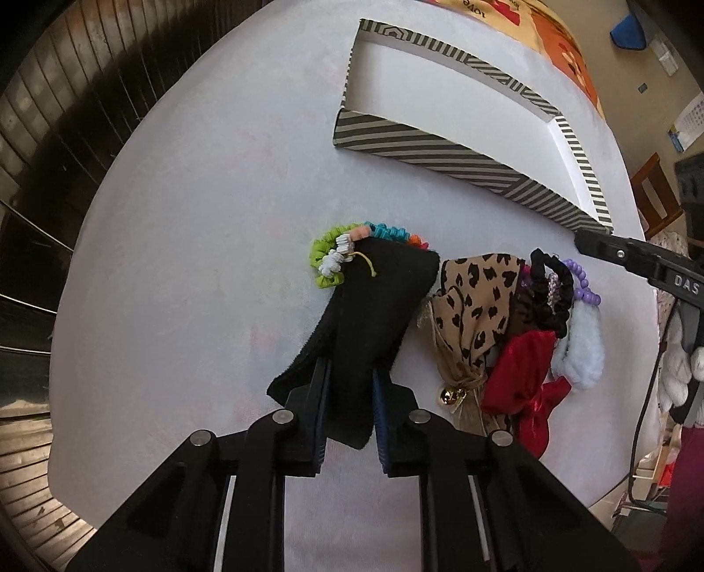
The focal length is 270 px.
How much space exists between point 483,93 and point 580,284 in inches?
10.44

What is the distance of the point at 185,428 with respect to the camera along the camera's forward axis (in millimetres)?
116

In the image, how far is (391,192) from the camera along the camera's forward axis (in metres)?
0.174

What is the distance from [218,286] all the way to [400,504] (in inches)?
6.75

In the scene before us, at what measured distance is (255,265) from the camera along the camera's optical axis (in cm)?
14.5

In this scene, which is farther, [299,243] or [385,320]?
[299,243]

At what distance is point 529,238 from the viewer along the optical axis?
0.199m

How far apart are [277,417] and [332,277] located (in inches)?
2.79

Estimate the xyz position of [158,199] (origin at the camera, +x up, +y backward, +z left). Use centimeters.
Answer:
(6.4, -13.8, 12.9)

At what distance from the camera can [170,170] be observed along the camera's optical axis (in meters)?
0.144

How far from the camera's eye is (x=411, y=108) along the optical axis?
0.203 metres

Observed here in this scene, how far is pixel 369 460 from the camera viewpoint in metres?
0.134

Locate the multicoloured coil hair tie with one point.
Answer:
(334, 251)

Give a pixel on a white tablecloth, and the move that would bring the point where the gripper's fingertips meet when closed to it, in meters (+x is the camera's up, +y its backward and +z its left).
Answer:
(198, 219), offset (0.081, -0.012, 0.094)

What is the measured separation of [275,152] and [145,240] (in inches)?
4.13

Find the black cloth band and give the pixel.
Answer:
(374, 308)

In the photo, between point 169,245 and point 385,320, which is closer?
point 385,320

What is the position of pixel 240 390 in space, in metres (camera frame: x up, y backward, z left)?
(-0.051, -0.129, 0.059)

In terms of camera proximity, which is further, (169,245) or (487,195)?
(487,195)

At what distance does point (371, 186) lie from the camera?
6.77 inches
